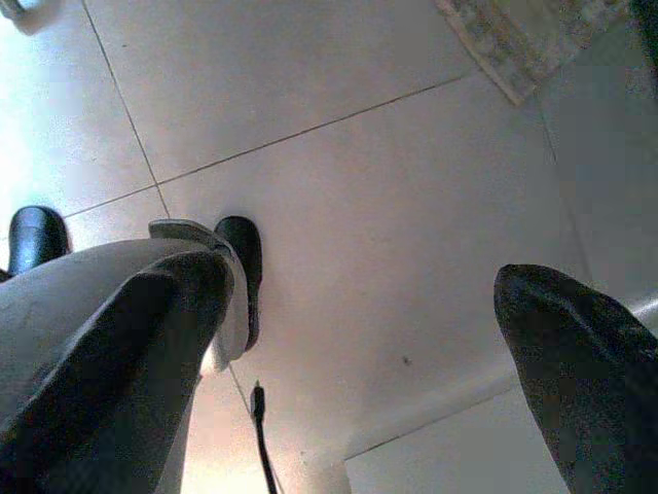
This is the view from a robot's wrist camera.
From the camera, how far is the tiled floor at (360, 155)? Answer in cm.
Approximately 61 centimeters
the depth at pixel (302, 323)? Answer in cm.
Approximately 63 centimeters
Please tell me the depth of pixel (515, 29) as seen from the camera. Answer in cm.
Approximately 61 centimeters
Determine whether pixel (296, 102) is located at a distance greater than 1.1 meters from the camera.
No
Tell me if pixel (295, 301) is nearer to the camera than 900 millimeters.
Yes
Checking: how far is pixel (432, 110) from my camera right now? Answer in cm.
Approximately 61 centimeters
